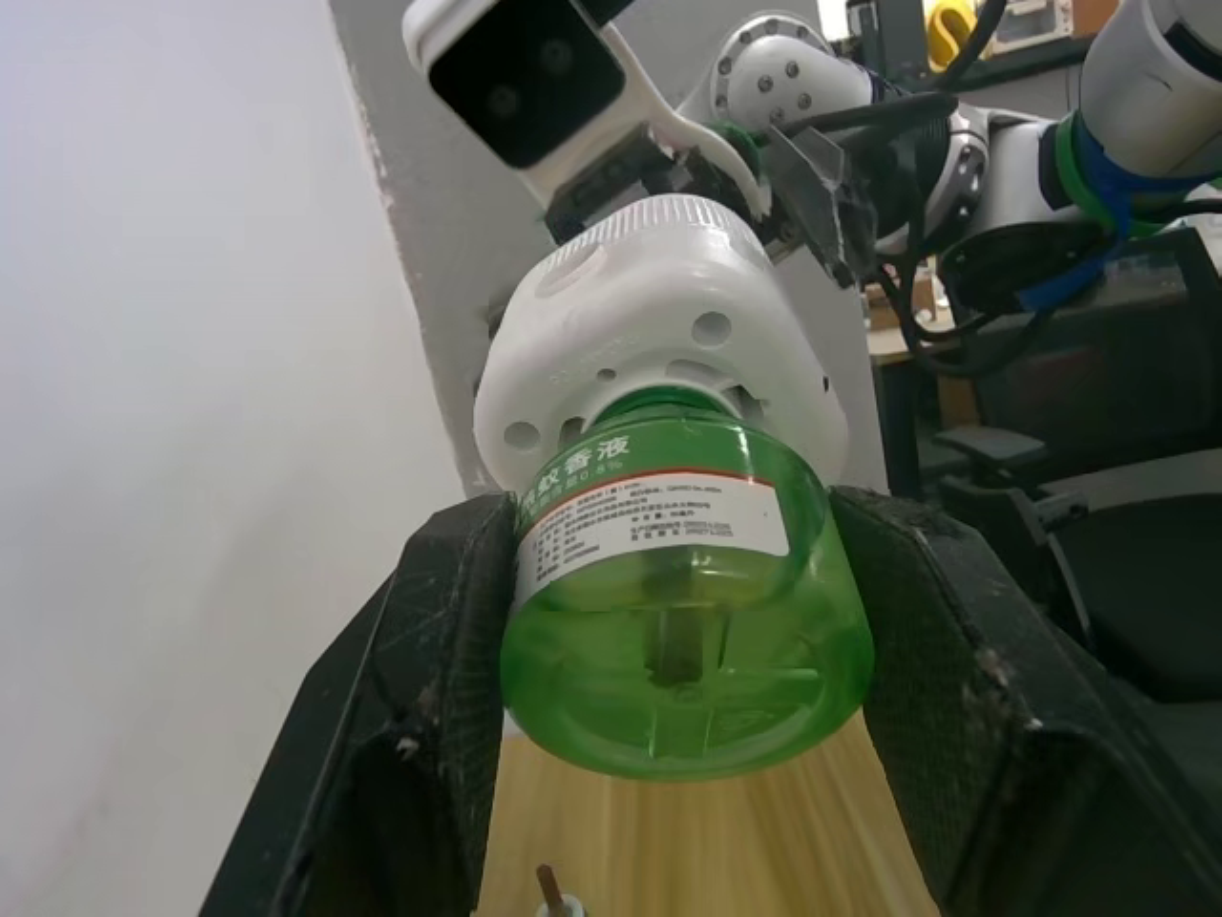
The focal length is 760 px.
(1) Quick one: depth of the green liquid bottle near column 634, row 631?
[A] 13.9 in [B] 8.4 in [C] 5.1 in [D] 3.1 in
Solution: D
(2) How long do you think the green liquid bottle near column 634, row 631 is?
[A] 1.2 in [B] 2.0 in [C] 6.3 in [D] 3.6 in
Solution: B
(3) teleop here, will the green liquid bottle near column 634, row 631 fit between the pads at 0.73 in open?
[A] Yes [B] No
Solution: B
